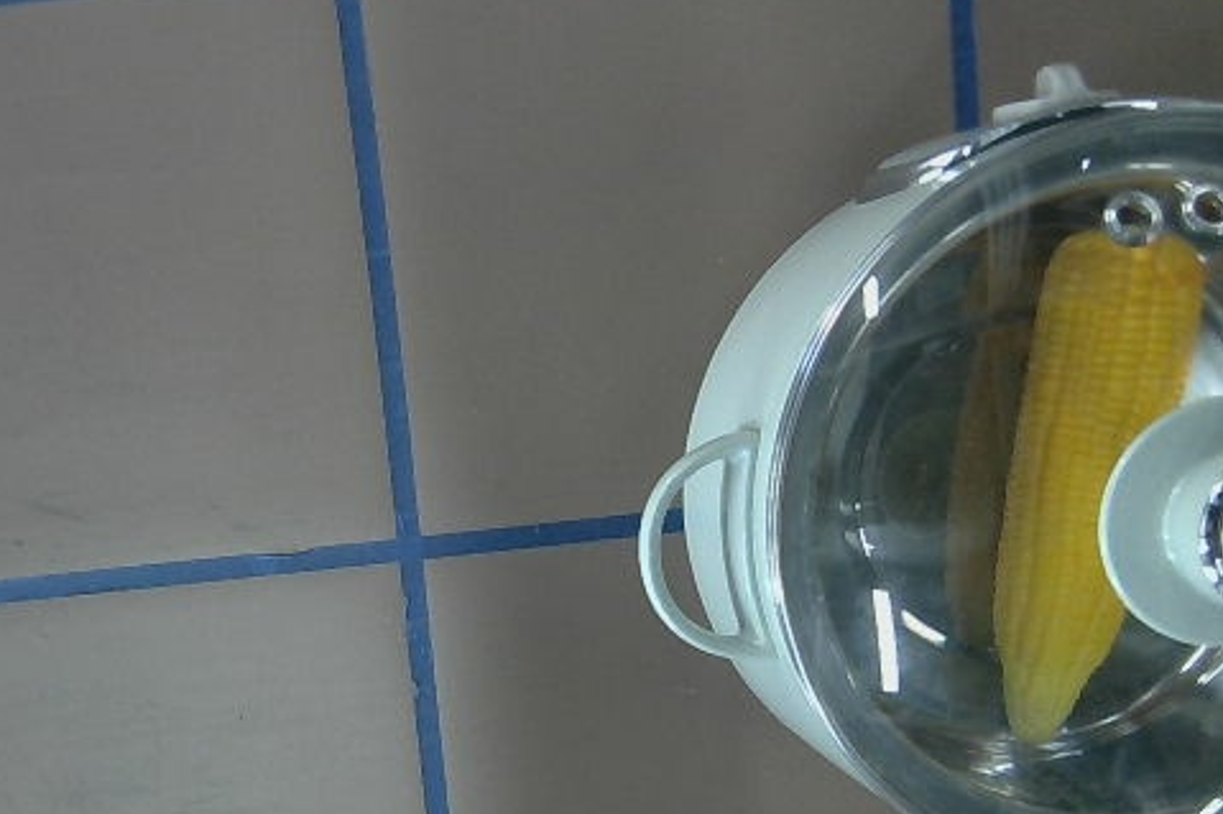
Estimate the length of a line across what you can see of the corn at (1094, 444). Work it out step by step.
Physical size ≈ 17.4 cm
Opposite edges: (1045, 738), (1129, 245)
Size in the image = sqrt((1129 - 1045)^2 + (738 - 245)^2) = 500 px
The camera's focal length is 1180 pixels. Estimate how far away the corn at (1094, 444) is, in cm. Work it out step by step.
Distance from the camera = focal length * physical size / size in the image = 1180 * 17.4 / 500 = 41.1 cm
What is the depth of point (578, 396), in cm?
48.5
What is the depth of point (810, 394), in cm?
35.6
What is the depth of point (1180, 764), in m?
0.401
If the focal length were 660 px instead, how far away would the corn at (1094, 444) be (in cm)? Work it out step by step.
Distance from the camera = focal length * physical size / size in the image = 660 * 17.4 / 500 = 23.0 cm
